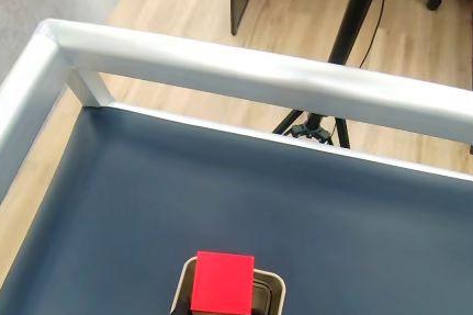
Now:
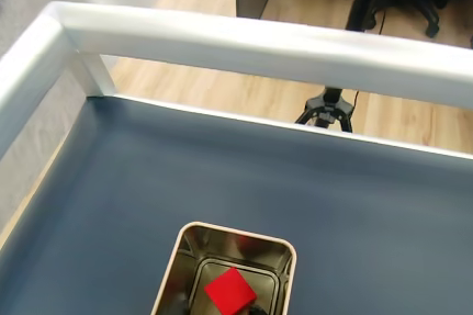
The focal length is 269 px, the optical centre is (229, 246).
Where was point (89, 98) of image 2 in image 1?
[85, 108]
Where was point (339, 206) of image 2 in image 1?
[325, 222]
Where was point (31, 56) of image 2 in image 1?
[30, 81]
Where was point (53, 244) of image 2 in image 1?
[62, 256]
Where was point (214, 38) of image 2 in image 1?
[210, 67]
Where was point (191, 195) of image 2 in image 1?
[189, 209]
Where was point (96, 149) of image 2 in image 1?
[95, 161]
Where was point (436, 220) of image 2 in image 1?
[411, 235]
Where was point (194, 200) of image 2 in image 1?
[192, 214]
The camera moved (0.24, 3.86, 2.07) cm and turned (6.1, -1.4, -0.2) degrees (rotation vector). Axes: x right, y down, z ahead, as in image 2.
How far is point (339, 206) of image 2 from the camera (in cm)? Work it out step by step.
Match in image 1: (325, 222)
Lens distortion: small
With the camera's turn undone = (325, 222) rotated by (-6.1, 1.4, 0.2) degrees = (332, 251)
Shift in y = 251 - 206 = 45 px
Pixels from centre = 251 - 246 = 5 px
Depth = (focal length × move down - pixels from centre × move ahead) / shift = (269 × 3.86 - 5 × 2.07) / 45 = (1038.34 - 10.35) / 45 = 1027.99 / 45 = 22.8 cm
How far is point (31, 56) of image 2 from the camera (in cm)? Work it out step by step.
Match in image 1: (30, 81)
Lens distortion: small
With the camera's turn undone = (30, 81) rotated by (-6.1, 1.4, 0.2) degrees = (51, 120)
Shift in y = 120 - 56 = 64 px
Pixels from centre = 120 - 246 = -126 px
Depth = (focal length × move down - pixels from centre × move ahead) / shift = (269 × 3.86 - (-126) × 2.07) / 64 = (1038.34 - (-260.82)) / 64 = 1299.16 / 64 = 20.3 cm
